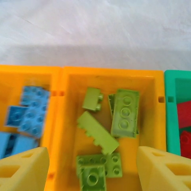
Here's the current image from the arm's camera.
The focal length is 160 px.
The TCP must translate sideways to align with the containers near (108, 71), by 20 mm right.
From the lens, the containers near (108, 71) is about 185 mm away.
In the wrist camera frame, the gripper points at the containers near (108, 71) by going up.
